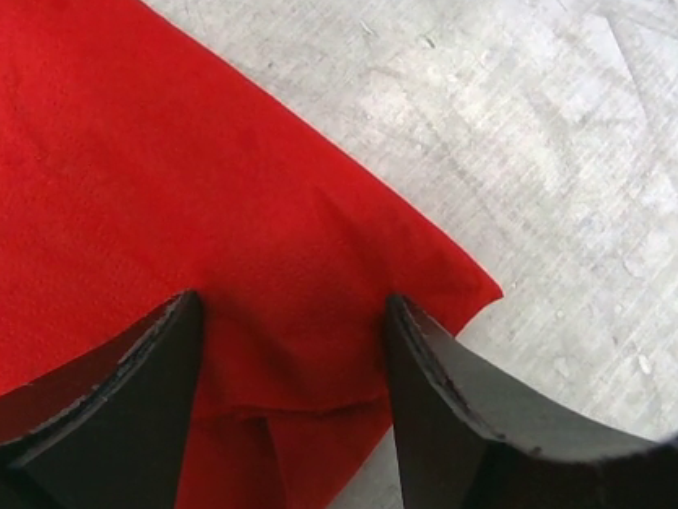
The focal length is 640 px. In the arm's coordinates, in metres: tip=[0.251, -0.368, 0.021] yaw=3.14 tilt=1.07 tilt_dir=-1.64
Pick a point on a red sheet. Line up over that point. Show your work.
Red sheet: at (69, 168)
Spot straight below the gripper: (295, 306)
Offset right in the image ≈ -0.053 m
Offset up in the image ≈ 0.031 m
Image right, in the arm's axes = (cos(yaw), sin(yaw)) = (cos(3.14), sin(3.14)) = (-1.000, 0.002)
Image up, in the arm's axes = (-sin(yaw), cos(yaw)) = (-0.002, -1.000)
Move = offset right * image right + offset up * image up = -0.053 * (-1.000, 0.002) + 0.031 * (-0.002, -1.000) = (0.053, -0.031) m
New position = tip + move = (0.251, -0.368) + (0.053, -0.031) = (0.304, -0.399) m
Length of the move = sqrt(0.053^2 + (-0.031)^2) = 0.061 m
Lined up before the move (within 0.02 m)? 0.061 >= 0.02, so no
